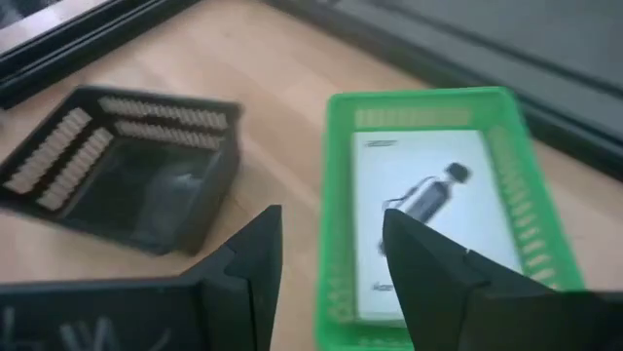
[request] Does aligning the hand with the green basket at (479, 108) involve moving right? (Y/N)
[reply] Y
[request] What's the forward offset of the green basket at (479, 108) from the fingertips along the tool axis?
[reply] 11.4 centimeters
